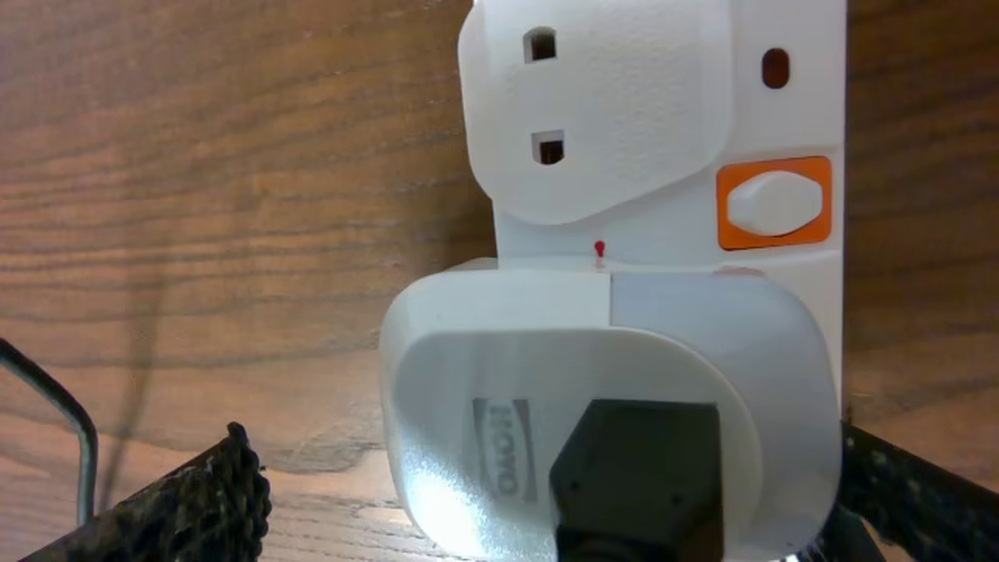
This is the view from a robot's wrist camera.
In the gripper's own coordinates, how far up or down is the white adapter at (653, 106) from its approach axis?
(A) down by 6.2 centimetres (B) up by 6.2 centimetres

(B) up by 6.2 centimetres

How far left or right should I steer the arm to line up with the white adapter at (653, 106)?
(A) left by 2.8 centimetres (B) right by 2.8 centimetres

(B) right by 2.8 centimetres

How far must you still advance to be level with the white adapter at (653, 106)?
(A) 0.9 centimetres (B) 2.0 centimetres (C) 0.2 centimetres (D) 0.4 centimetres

(B) 2.0 centimetres

